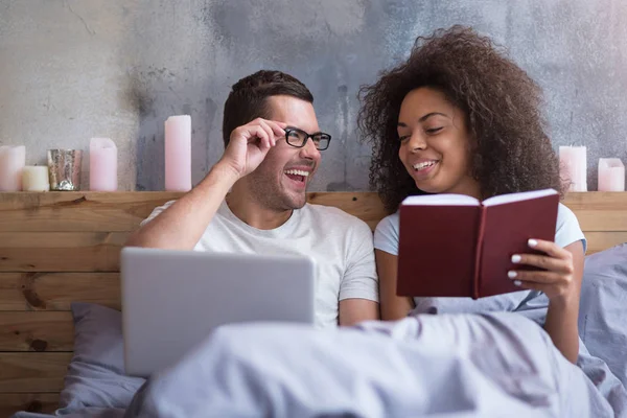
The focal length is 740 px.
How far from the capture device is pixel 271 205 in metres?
2.07

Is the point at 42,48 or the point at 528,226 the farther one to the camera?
the point at 42,48

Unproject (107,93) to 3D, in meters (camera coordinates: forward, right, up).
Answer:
(2.36, -0.66, 0.37)

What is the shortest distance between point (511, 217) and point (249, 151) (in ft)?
2.62

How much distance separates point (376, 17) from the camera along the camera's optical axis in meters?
2.42

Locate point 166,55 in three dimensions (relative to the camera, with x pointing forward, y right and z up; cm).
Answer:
(237, -47, 49)

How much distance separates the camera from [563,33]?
246 centimetres

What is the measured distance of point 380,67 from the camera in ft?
7.93

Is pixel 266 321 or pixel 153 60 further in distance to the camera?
pixel 153 60

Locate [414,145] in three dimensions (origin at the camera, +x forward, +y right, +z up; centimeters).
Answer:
(196, 27, 17)

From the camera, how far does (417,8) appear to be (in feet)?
7.98

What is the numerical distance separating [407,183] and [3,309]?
4.13 feet

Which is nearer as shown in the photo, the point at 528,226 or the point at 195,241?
the point at 528,226

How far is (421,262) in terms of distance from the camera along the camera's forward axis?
1.52 m

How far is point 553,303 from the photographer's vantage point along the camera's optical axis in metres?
1.67

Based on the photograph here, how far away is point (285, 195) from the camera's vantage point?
205cm

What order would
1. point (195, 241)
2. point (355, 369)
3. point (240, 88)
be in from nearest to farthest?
point (355, 369)
point (195, 241)
point (240, 88)

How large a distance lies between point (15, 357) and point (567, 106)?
6.34 ft

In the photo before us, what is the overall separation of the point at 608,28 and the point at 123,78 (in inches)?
63.6

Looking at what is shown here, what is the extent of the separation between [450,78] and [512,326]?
2.93 feet

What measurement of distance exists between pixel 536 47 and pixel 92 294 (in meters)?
1.63

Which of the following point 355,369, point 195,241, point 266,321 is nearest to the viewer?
point 355,369

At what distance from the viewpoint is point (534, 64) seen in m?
2.46
